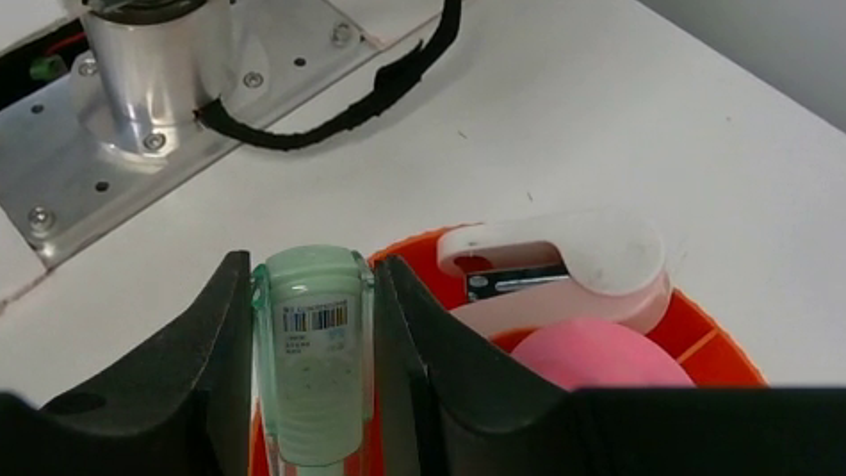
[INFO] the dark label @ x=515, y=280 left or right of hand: right
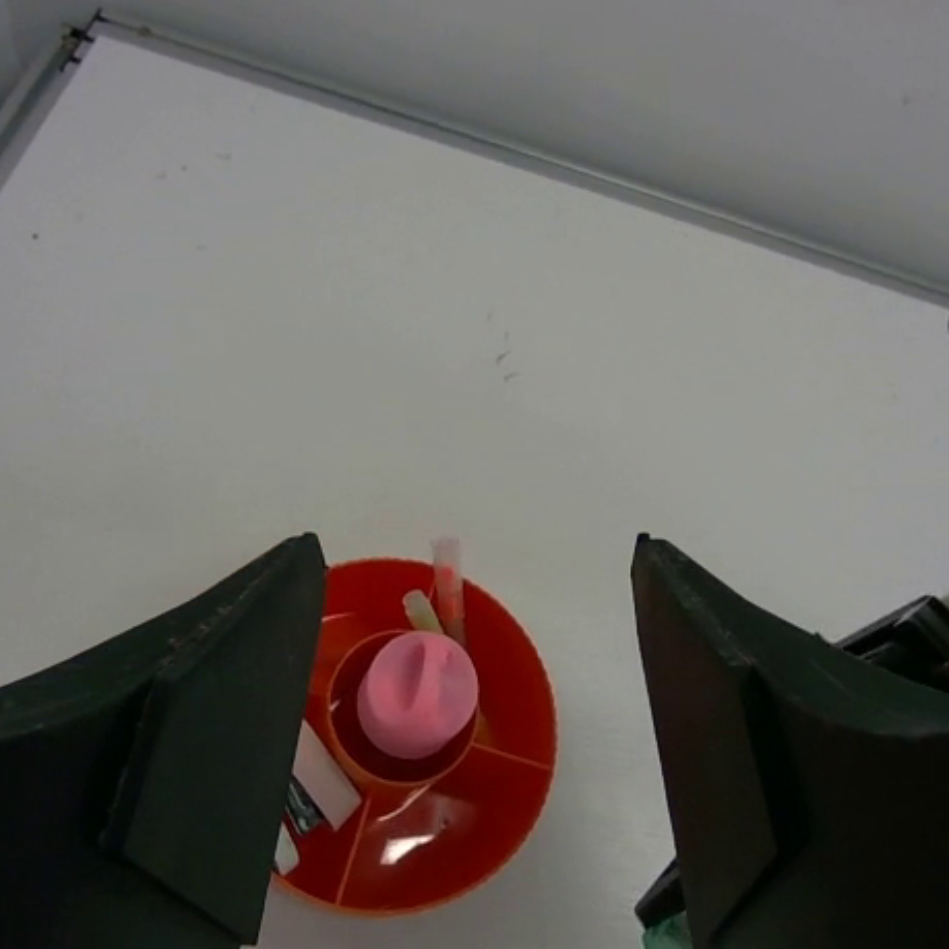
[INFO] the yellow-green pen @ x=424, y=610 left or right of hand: left
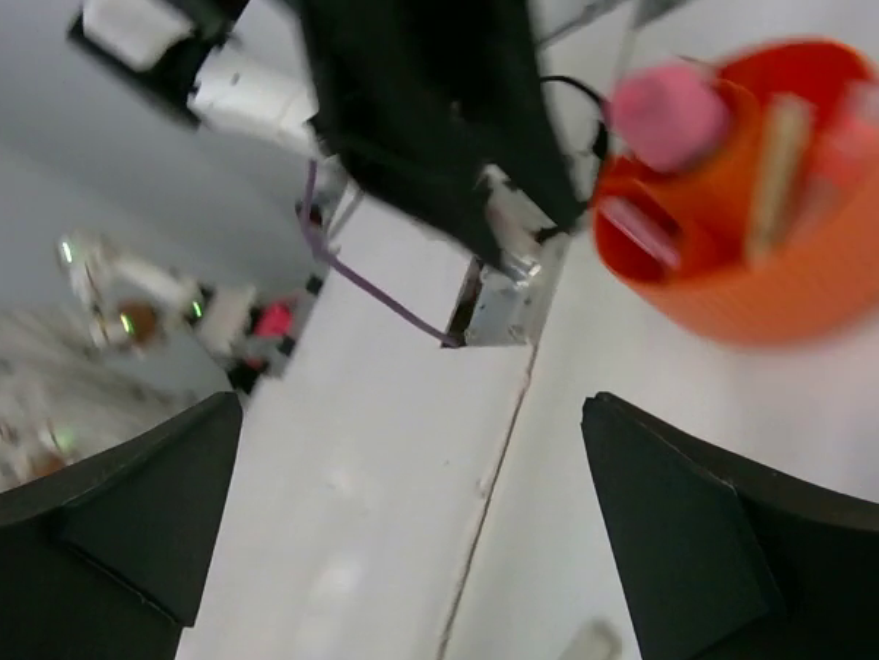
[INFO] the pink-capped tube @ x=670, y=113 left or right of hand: right
